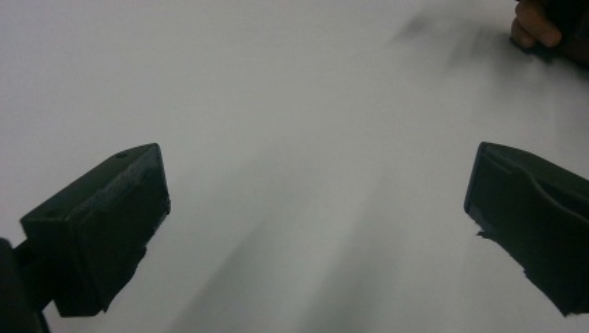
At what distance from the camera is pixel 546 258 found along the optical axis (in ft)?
0.204

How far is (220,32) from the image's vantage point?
254 millimetres

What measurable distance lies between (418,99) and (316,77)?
0.265ft

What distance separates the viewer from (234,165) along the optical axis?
0.161 metres

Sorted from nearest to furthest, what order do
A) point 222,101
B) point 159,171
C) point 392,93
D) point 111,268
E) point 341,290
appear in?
point 111,268 < point 159,171 < point 341,290 < point 222,101 < point 392,93

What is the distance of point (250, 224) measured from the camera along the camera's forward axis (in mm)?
139

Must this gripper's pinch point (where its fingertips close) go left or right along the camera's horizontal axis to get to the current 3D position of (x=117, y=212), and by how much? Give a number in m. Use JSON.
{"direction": "left", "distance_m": 0.049}

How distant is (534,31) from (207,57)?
0.298 metres

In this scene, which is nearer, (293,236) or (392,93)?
(293,236)

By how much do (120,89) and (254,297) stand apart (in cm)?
15.3

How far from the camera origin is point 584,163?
20.5 centimetres

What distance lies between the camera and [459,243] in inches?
5.90

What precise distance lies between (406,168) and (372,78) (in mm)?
95

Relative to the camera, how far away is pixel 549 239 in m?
0.062

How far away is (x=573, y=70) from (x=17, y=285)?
1.370 ft

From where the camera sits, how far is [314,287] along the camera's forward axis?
0.408 feet

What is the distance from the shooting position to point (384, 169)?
176mm

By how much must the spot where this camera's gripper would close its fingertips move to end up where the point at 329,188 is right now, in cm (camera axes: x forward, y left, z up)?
(4.9, -0.9, -0.9)

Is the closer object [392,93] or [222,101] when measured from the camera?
[222,101]

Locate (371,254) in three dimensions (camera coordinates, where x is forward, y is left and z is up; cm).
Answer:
(13.8, -3.5, -4.0)

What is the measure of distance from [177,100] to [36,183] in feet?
0.276

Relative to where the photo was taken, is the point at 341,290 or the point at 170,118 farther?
the point at 170,118

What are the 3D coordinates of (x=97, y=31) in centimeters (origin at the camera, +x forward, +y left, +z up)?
(22.7, 15.0, 10.3)

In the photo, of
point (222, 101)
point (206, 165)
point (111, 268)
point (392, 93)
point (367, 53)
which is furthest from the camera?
point (367, 53)

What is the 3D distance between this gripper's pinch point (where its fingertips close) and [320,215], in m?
0.043

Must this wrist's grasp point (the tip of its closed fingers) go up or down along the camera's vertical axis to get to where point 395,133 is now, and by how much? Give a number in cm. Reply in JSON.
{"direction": "up", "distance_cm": 2.4}

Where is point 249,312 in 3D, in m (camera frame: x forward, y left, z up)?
(0.114, 0.017, -0.055)
